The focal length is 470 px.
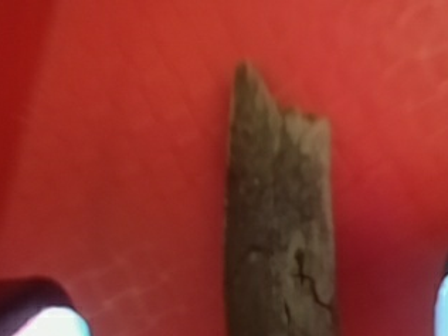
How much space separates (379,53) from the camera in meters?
0.100

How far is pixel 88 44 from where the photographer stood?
11.7 cm

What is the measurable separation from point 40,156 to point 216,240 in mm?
50

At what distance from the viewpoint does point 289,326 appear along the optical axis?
96mm

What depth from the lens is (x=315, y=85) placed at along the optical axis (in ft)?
0.341

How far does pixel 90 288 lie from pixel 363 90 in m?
0.081

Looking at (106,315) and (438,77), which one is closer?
(438,77)

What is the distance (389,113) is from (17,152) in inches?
3.60

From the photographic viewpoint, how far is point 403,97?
100 millimetres

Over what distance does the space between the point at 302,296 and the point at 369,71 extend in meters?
0.050

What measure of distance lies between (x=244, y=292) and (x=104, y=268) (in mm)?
39

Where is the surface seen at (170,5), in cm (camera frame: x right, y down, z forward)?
(-1.3, -3.9, 11.1)

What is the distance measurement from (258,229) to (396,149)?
35 millimetres

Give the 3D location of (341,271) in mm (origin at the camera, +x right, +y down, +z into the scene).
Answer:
(26, 23, 104)

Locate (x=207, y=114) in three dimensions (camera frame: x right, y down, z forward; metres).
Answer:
(-0.004, -0.013, 0.110)

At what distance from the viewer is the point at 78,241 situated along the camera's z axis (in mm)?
121

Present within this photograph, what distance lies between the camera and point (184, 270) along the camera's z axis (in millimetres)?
114

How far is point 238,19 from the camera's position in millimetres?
107

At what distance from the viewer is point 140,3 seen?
4.43 inches

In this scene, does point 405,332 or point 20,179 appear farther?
point 20,179
